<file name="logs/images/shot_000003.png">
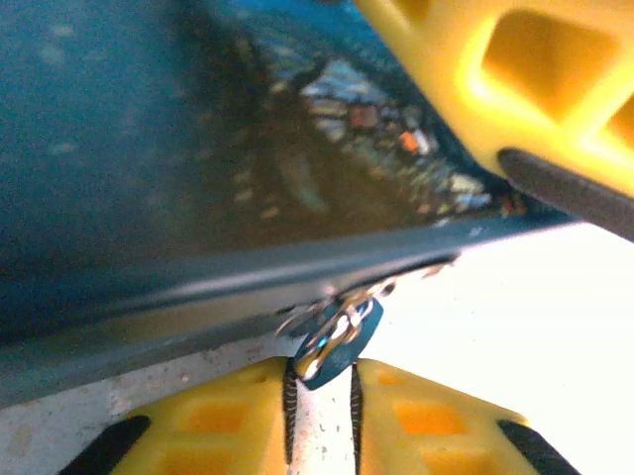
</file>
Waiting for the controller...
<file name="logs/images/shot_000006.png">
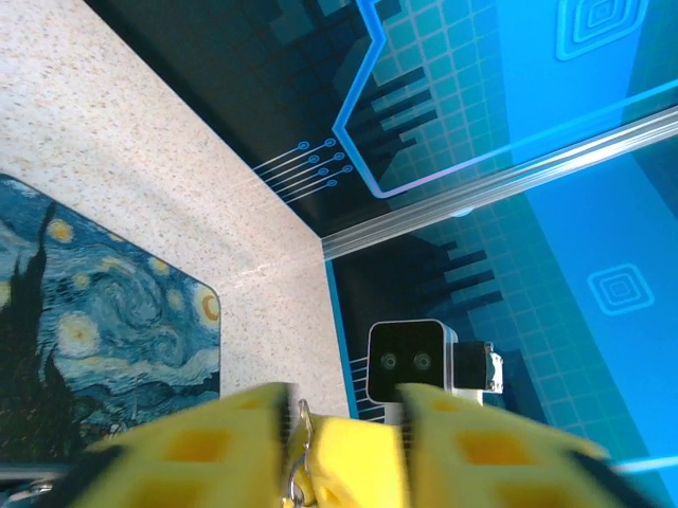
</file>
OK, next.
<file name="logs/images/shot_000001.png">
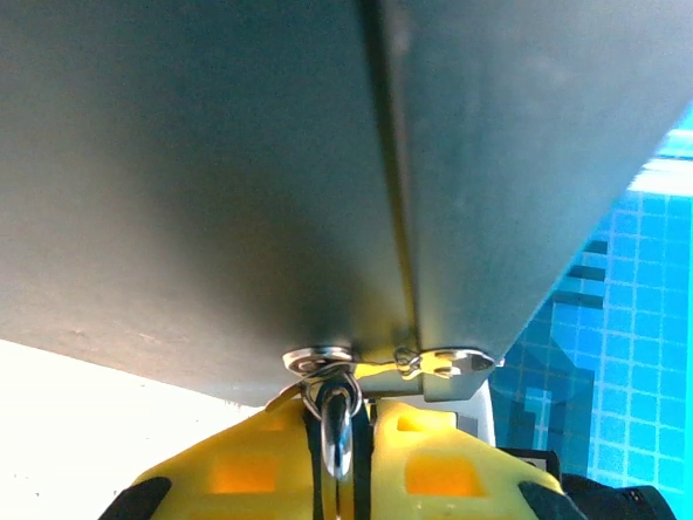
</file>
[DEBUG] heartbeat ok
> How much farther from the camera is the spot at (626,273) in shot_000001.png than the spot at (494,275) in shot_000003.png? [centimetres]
48.6 cm
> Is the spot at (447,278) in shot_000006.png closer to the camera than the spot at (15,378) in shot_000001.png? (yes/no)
no
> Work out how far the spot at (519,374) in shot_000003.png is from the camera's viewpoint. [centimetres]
16.5 cm
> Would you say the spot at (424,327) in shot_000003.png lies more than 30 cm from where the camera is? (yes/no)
no
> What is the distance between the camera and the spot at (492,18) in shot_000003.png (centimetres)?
3.5 cm
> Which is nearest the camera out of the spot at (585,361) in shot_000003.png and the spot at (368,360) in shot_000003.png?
the spot at (368,360) in shot_000003.png
